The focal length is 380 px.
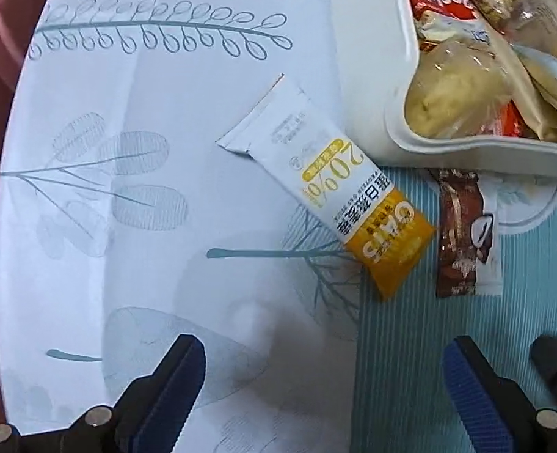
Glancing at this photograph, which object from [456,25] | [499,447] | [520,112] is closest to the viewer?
[499,447]

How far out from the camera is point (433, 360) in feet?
0.704

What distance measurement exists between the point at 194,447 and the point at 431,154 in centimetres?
19.2

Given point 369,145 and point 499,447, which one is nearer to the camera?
point 499,447

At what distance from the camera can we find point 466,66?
0.148 meters

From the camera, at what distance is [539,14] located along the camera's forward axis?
217 mm

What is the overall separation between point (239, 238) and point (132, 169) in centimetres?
6.6

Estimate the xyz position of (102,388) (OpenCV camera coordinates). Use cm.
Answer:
(-9.4, 8.2, 16.8)

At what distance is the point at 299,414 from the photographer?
191mm

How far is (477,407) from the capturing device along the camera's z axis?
7.8 cm

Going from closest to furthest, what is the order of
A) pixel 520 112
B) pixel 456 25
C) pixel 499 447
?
pixel 499 447
pixel 456 25
pixel 520 112

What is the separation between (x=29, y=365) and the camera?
159 millimetres

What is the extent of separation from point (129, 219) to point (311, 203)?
0.092 meters

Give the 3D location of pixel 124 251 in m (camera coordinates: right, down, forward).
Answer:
(-0.078, 0.012, 0.178)

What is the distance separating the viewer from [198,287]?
18.5 centimetres

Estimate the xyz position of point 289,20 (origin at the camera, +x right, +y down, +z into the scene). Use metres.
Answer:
(0.004, -0.128, 0.209)

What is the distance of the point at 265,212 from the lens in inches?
7.74

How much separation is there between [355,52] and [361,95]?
26mm

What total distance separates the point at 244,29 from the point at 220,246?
127 mm

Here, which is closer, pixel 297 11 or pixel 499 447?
pixel 499 447

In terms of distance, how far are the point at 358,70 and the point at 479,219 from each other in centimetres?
11.9

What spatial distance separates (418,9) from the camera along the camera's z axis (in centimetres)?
17.1

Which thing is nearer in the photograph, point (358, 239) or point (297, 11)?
point (358, 239)
